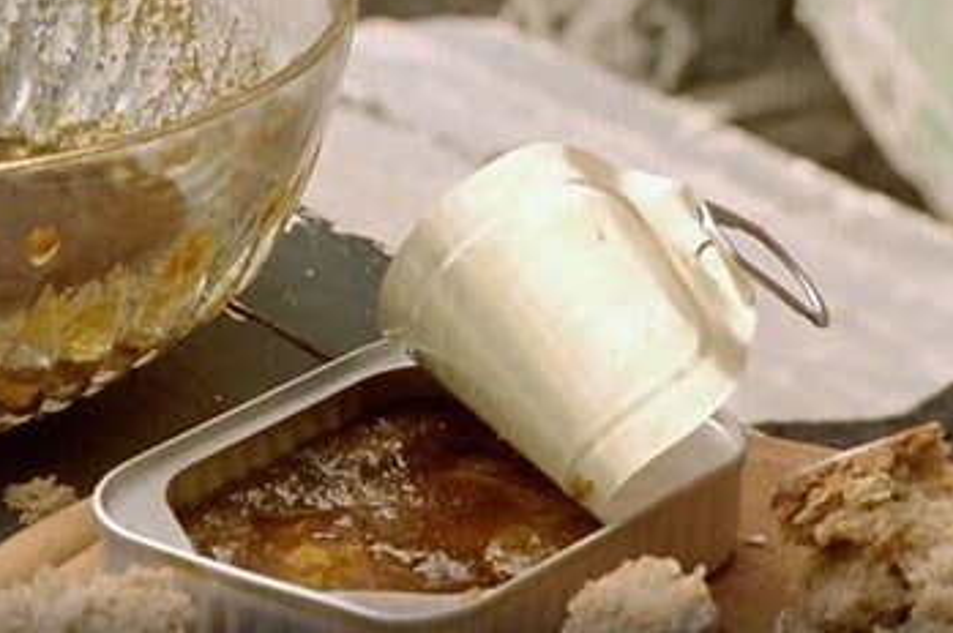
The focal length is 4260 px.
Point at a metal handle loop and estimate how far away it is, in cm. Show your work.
Location: (760, 274)
Edge pixels: (700, 203), (828, 320)
Apparent size = √((828 − 700)² + (320 − 203)²) = 173 px
True size ≈ 2.4 cm
Depth = focal length × true size ÷ apparent size = 4260 × 2.4 ÷ 173 = 59.1 cm
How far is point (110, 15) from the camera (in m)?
0.67
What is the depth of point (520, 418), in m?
0.56
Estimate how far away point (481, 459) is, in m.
0.57
